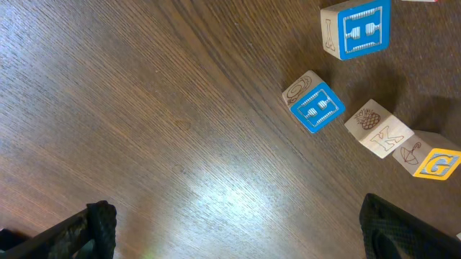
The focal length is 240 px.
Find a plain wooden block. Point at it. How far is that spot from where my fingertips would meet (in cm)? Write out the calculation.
Where the fingertips would meet: pixel (228, 212), depth ≈ 9.5 cm
Plain wooden block: pixel (375, 126), depth ≈ 17.5 cm
Ahead = object depth - fingertip depth = 17.5 - 9.5 = 8.0 cm
Right of the fingertips ≈ 11.0 cm
Down from the fingertips ≈ -3.6 cm
Straight-line distance = sqrt(ahead^2 + right^2 + down^2) = sqrt(8.0^2 + 11.0^2 + (-3.6)^2) = 14.1 cm
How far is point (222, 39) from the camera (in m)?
0.17
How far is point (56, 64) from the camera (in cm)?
18.1
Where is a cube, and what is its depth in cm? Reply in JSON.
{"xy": [428, 155], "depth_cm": 18.6}
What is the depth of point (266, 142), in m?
0.22
